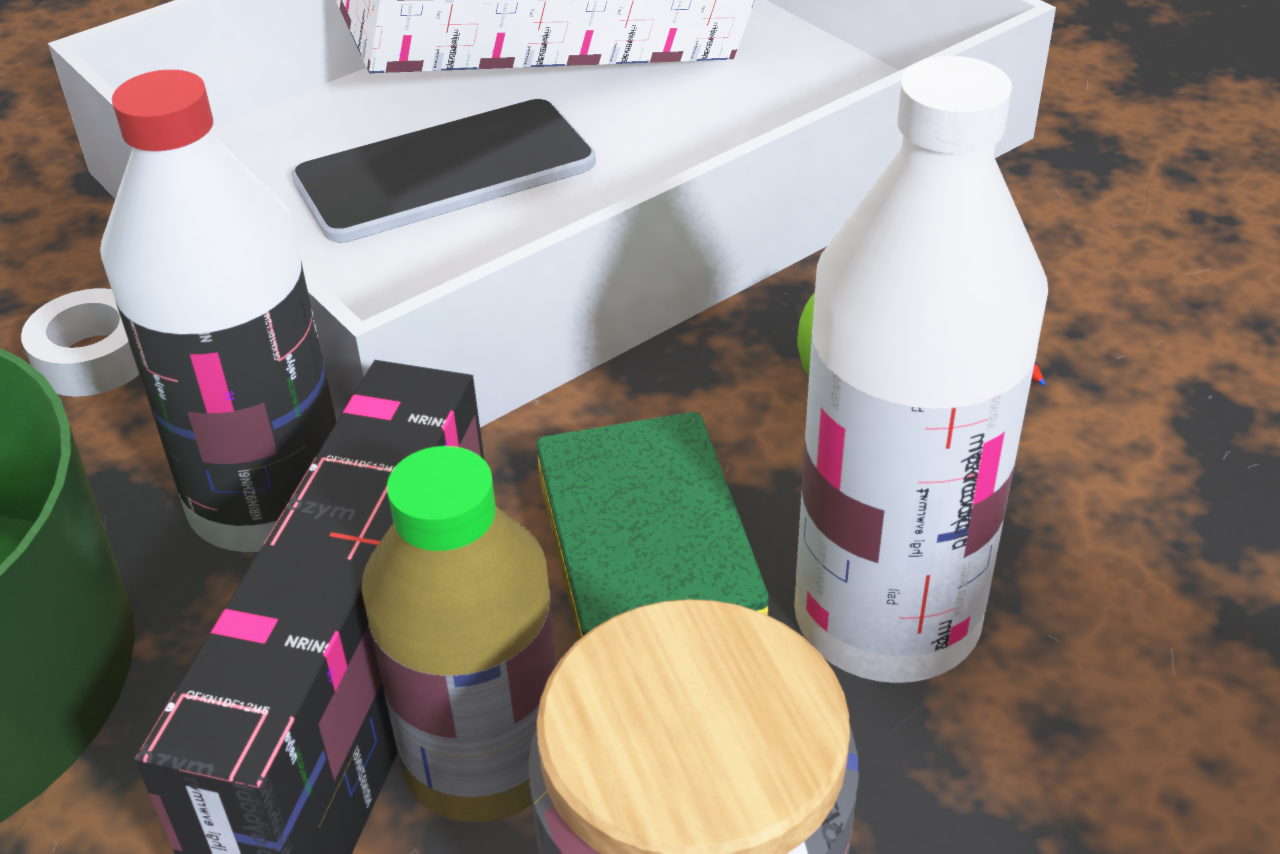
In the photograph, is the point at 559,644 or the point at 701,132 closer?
the point at 559,644

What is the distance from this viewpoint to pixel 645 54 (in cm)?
83.6

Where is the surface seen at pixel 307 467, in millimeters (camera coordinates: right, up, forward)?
(-128, -16, 583)

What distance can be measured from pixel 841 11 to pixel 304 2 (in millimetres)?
301

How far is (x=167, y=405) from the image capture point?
1.808ft

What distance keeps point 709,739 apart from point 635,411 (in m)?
0.276

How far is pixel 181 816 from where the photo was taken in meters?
0.439

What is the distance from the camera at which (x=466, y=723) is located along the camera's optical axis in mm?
467

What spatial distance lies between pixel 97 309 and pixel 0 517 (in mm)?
121

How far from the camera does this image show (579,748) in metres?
0.390

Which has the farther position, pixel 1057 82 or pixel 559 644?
pixel 1057 82

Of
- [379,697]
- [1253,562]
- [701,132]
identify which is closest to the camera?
[379,697]

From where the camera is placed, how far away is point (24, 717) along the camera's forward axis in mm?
495

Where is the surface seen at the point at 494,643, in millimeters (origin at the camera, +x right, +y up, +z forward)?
(-43, -64, 447)

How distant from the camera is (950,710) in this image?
1.747ft

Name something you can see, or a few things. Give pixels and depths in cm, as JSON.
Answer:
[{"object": "box", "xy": [303, 648], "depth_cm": 45.0}, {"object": "bottle", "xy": [459, 636], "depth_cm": 44.2}]

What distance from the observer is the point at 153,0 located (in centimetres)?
94.5

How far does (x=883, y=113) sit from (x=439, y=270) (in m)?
0.222
